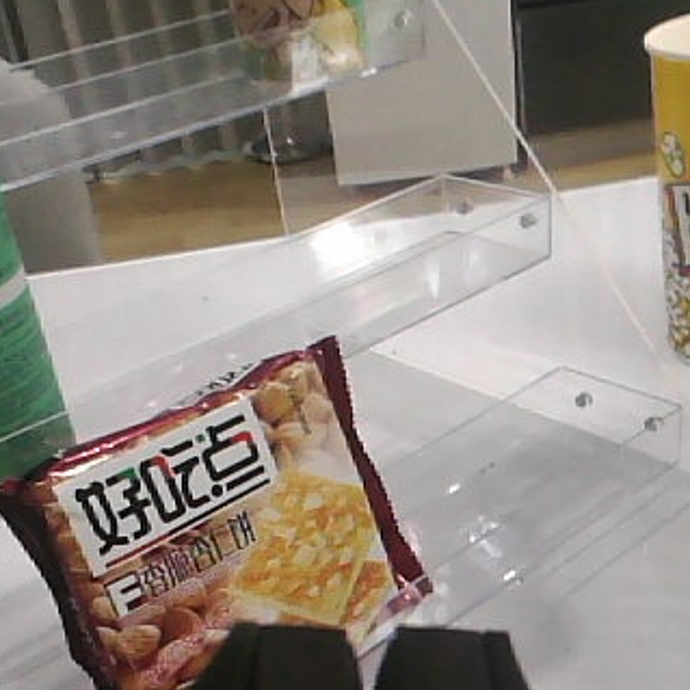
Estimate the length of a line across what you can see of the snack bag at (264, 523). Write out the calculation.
Real size ≈ 13.5 cm
Opposite edges: (63, 617), (375, 472)
Apparent size = sqrt((375 - 63)^2 + (617 - 472)^2) = 344 px
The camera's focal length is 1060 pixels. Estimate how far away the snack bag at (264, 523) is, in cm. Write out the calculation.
Distance = focal length * real size / apparent size = 1060 * 13.5 / 344 = 41.6 cm
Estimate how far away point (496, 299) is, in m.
0.75
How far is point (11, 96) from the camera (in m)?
0.44
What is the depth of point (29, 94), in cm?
44.2
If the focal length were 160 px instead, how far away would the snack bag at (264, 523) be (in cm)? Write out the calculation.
Distance = focal length * real size / apparent size = 160 * 13.5 / 344 = 6.3 cm
